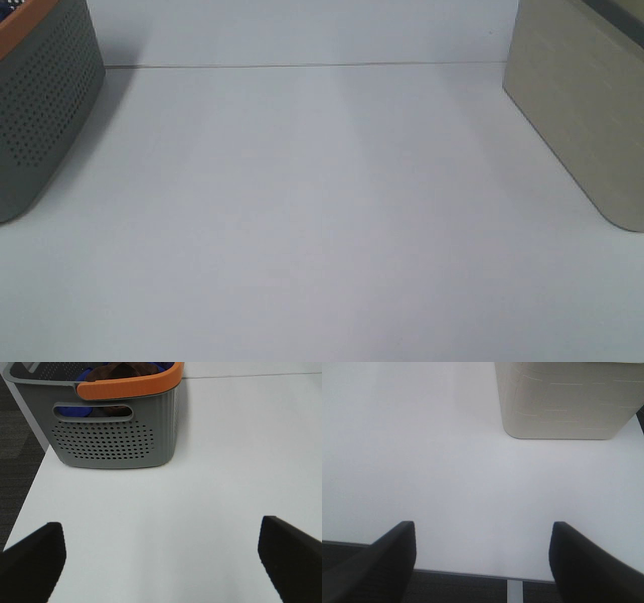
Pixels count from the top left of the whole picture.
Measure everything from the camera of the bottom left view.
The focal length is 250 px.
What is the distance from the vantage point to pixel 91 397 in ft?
1.11

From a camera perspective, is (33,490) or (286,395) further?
(286,395)

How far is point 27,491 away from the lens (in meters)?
1.32

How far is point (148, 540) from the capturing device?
38.6 centimetres

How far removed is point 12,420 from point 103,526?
1.70 meters

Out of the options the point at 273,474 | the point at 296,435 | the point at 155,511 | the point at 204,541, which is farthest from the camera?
the point at 296,435

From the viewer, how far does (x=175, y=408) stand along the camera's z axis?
1.396 ft

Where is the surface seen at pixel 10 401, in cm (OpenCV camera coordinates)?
(-113.9, -53.1, 190.8)

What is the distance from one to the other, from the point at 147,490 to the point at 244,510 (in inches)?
6.68

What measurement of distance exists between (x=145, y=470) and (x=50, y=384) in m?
0.22

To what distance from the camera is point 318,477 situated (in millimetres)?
448

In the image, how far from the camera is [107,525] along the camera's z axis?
0.41 m

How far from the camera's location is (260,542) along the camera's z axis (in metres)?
0.12

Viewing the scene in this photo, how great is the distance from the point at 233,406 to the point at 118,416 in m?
0.33

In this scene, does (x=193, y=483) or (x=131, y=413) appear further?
(x=193, y=483)

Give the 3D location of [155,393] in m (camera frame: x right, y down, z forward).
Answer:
(-0.006, -0.108, 0.343)

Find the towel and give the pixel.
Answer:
[119,369]

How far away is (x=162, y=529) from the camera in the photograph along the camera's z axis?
15.59 inches
